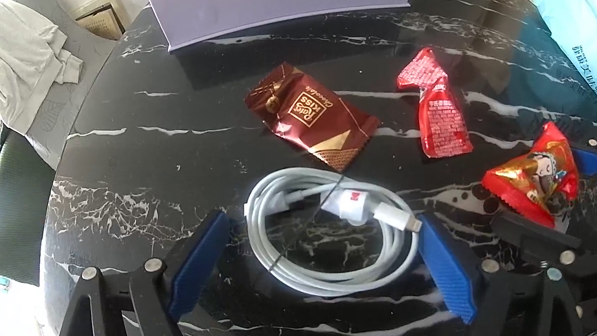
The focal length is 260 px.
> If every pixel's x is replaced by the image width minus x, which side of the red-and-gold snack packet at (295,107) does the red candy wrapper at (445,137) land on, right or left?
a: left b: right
a
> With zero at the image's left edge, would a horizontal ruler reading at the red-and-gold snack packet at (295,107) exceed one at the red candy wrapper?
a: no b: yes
a
